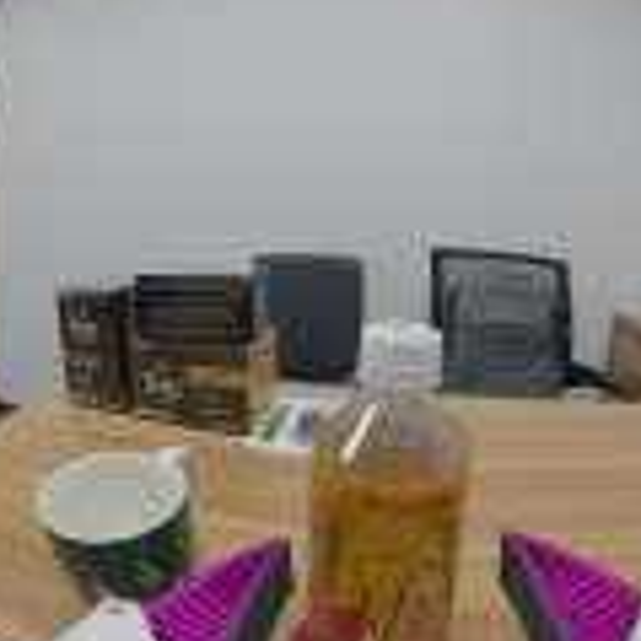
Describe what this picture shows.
A bottle of yellow drink stands between two purple gripper fingers on a wooden table, with a mug, some dark boxes and a sheet of paper nearby and chairs against a plain wall behind.
please estimate depth for the white cup at pixel (115, 519)
Measure in centimetres.
25.7 cm
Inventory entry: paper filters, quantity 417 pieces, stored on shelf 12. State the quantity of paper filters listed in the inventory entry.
The entry lists 417 pieces of paper filters.
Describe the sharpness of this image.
Blurry and low resolution
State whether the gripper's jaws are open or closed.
Open
